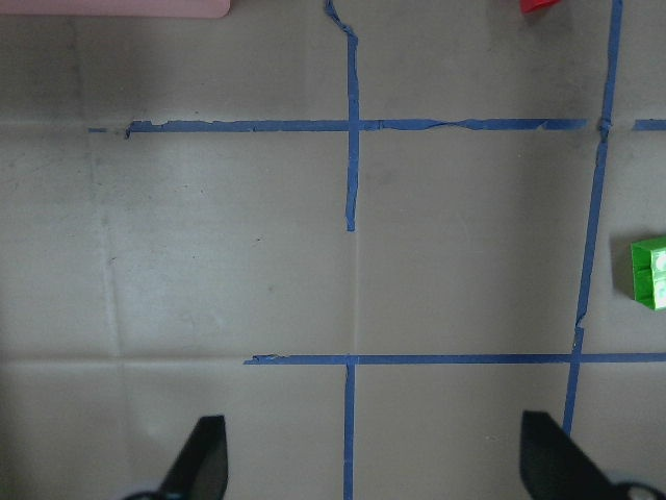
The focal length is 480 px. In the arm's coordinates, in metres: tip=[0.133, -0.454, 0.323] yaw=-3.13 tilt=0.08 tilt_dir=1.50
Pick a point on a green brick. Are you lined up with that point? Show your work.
Green brick: at (649, 273)
Going straight down, the gripper lands at: (350, 253)
Gap right in the picture ~ 0.289 m
Gap up in the picture ~ -0.021 m
Picture right, in the arm's axes = (cos(yaw), sin(yaw)) = (cos(-3.13), sin(-3.13)) = (-1.000, -0.012)
Picture up, in the arm's axes = (-sin(yaw), cos(yaw)) = (0.012, -1.000)
Move = gap right * picture right + gap up * picture up = 0.289 * (-1.000, -0.012) + (-0.021) * (0.012, -1.000) = (-0.289, 0.018) m
Goal = tip + move = (0.133, -0.454) + (-0.289, 0.018) = (-0.156, -0.436) m
Length of the move = sqrt((-0.289)**2 + 0.018**2) = 0.290 m
Lined up (within 0.02 m)? 0.290 >= 0.02, so no
